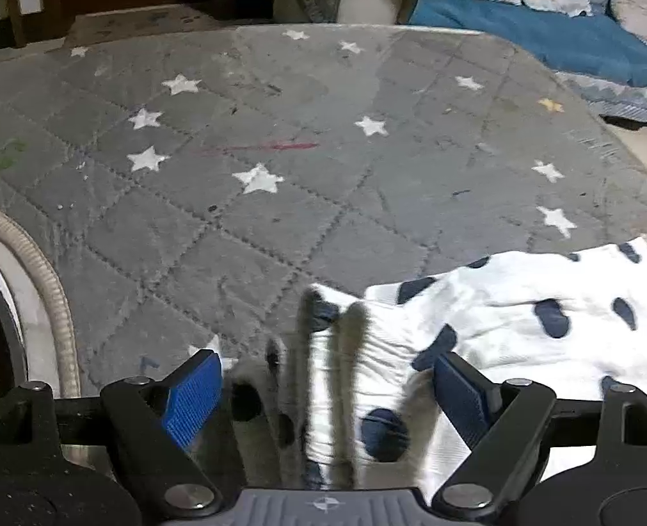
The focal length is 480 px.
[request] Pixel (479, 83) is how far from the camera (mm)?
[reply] 398
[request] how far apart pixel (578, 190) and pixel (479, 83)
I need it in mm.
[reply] 146
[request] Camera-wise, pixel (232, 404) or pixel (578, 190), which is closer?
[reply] pixel (232, 404)
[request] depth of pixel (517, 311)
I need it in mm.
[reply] 182
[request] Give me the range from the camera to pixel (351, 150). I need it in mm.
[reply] 306
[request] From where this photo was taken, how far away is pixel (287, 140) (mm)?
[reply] 304
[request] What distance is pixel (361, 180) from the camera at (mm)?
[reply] 288
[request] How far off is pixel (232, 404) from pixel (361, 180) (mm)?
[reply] 162
